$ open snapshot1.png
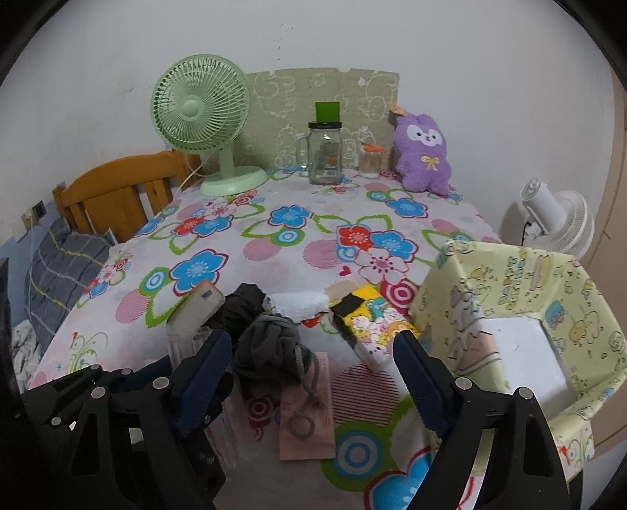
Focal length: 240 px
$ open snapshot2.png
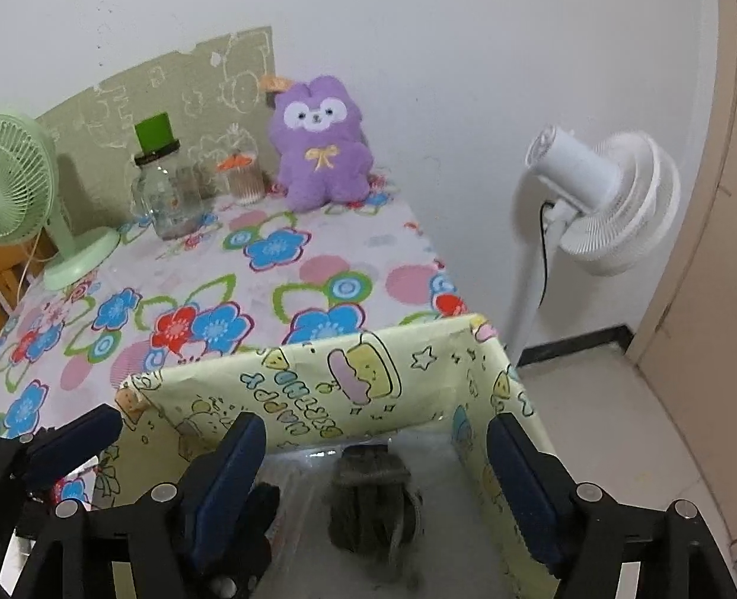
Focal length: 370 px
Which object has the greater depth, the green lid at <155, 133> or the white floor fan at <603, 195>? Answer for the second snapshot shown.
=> The white floor fan.
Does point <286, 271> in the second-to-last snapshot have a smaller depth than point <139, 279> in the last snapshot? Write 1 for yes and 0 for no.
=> 1
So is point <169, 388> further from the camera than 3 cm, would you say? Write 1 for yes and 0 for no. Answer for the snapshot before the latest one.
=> 1
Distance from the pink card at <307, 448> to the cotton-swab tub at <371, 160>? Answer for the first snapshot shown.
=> Around 55.5 cm.
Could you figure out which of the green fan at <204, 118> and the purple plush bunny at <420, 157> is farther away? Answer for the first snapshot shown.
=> The purple plush bunny.
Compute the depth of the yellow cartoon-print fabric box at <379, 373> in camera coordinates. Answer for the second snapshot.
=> Around 17.9 cm.
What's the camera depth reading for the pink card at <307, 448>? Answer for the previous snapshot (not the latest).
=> Around 13.5 cm.
